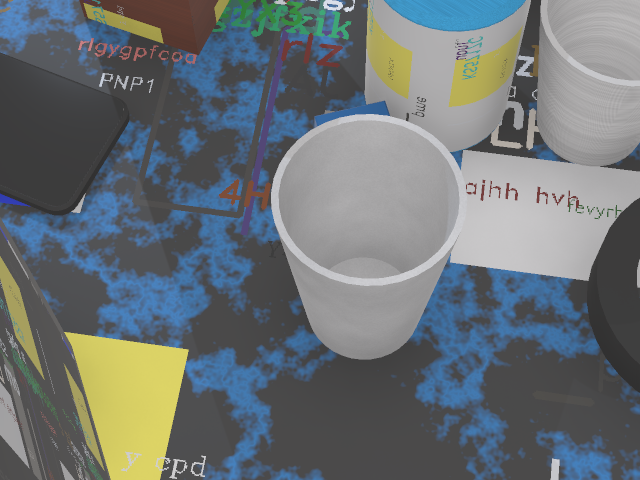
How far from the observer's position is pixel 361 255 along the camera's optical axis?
559 mm

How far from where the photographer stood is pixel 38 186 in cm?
57.6

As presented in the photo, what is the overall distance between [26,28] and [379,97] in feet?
0.67

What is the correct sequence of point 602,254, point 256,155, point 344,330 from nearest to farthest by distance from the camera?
point 344,330
point 602,254
point 256,155

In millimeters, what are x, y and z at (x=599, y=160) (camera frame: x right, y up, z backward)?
(140, 40, -579)

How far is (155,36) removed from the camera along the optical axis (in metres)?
0.62

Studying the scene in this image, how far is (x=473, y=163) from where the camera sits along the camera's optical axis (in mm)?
588

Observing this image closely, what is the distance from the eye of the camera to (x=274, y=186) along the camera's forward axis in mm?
459

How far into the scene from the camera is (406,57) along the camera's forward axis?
52.3 cm

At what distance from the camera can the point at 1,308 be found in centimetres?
27.3

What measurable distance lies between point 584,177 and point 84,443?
32.1 centimetres

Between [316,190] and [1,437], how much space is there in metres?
0.29

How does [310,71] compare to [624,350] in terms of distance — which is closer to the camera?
[624,350]

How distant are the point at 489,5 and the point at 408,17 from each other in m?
0.04

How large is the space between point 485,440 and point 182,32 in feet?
0.86

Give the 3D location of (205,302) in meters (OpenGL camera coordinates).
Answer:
(-0.055, -0.030, -0.555)

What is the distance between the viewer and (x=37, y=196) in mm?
573

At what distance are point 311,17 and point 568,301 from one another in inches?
8.25

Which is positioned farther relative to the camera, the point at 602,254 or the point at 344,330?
the point at 602,254

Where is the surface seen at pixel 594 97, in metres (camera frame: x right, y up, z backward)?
(0.123, 0.064, -0.519)

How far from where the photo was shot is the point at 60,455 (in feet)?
0.95

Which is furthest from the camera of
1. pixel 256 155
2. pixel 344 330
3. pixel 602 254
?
pixel 256 155
